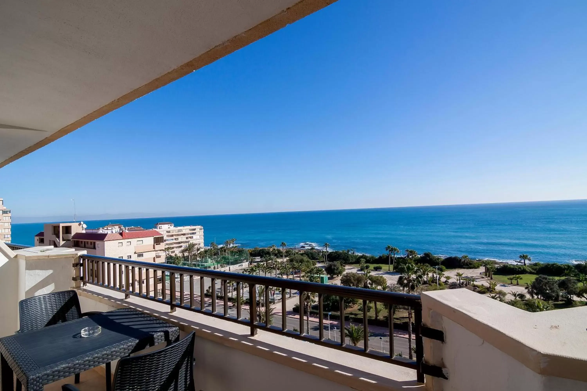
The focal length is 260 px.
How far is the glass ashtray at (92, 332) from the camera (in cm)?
176.2
